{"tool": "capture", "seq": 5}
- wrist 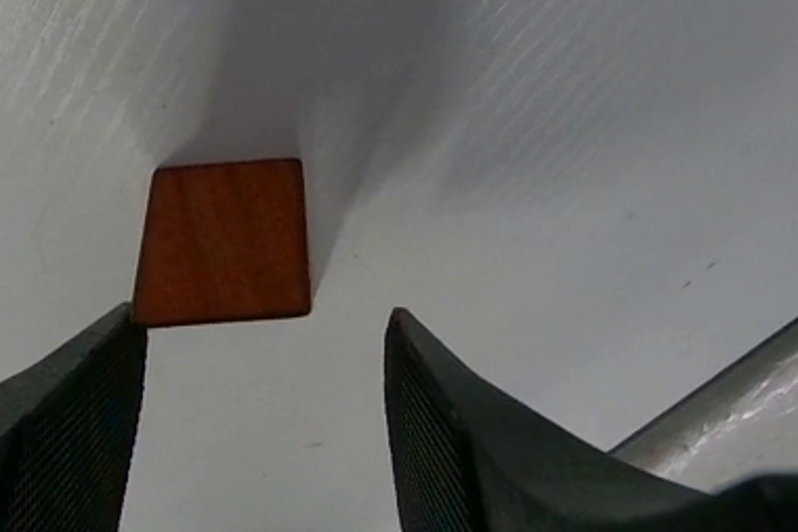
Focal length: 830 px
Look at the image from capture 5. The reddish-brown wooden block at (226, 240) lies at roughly 14.7 centimetres from the camera.
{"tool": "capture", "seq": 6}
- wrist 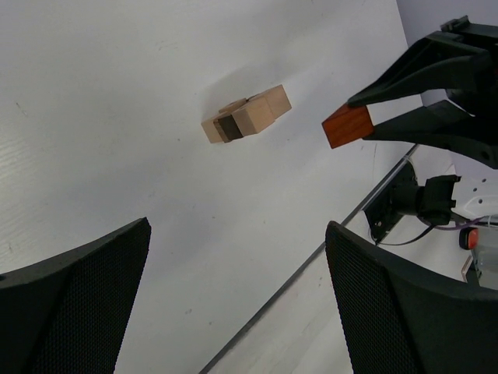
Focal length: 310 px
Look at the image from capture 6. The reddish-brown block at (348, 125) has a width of 4.2 centimetres.
